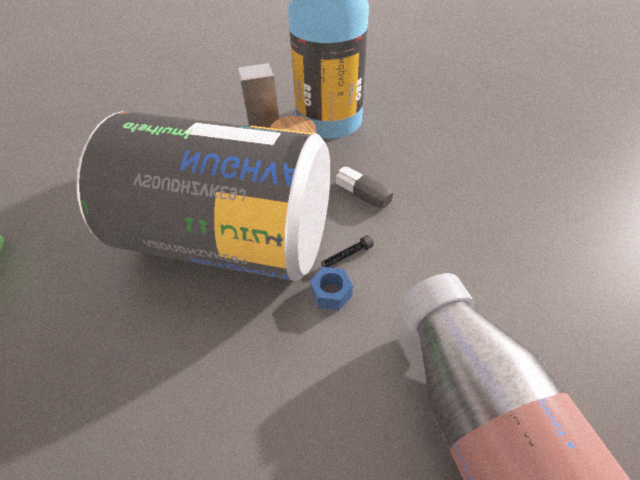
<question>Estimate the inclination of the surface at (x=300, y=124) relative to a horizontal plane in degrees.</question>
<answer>0</answer>
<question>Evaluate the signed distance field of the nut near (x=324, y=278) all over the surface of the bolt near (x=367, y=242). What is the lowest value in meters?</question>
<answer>0.004</answer>
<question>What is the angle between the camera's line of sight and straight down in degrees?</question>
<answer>41</answer>
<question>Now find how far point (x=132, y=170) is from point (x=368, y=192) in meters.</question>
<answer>0.134</answer>
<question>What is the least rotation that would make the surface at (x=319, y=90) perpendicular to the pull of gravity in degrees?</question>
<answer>90</answer>
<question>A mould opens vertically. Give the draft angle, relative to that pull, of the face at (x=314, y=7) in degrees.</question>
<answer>29</answer>
